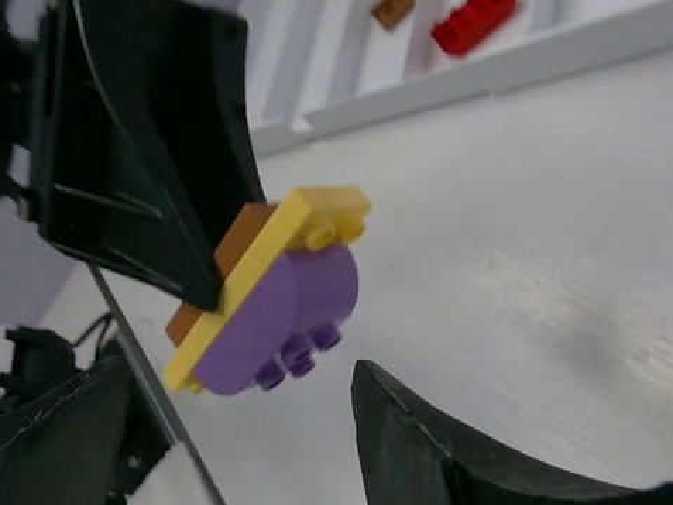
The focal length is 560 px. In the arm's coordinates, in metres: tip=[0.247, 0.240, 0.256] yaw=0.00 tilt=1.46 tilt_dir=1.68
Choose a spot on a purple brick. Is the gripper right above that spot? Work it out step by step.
Purple brick: pixel (289, 318)
Spot straight below the gripper: (550, 503)
Gap right in the picture ≈ 0.010 m (as if seen from straight overhead; perspective puts the point's pixel left of the landing spot)
Gap up in the picture ≈ 0.016 m
Picture right, in the arm's axes = (cos(yaw), sin(yaw)) = (cos(0.00), sin(0.00)) = (1.000, 0.000)
Picture up, in the arm's axes = (-sin(yaw), cos(yaw)) = (0.000, 1.000)
Move = gap right × picture right + gap up × picture up = 0.010 × (1.000, 0.000) + 0.016 × (0.000, 1.000) = (0.010, 0.016) m
Target = tip + move = (0.247, 0.240) + (0.010, 0.016) = (0.257, 0.256) m
Length of the move = √(0.010² + 0.016²) = 0.019 m
Lined up (within 0.02 m)? 0.019 < 0.02, so yes
